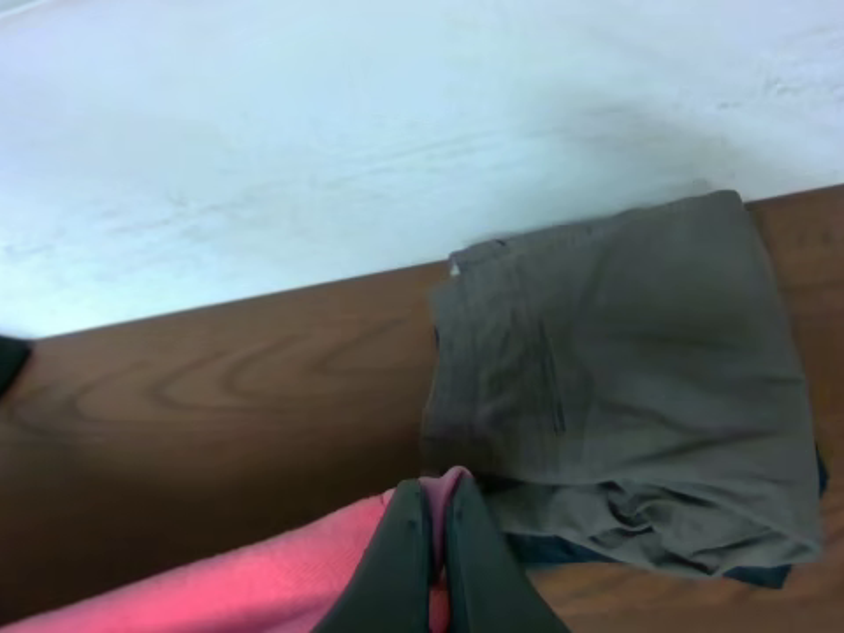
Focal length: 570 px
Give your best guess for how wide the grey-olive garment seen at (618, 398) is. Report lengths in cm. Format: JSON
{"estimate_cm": 25.5}
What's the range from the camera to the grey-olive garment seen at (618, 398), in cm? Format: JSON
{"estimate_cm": 41.2}
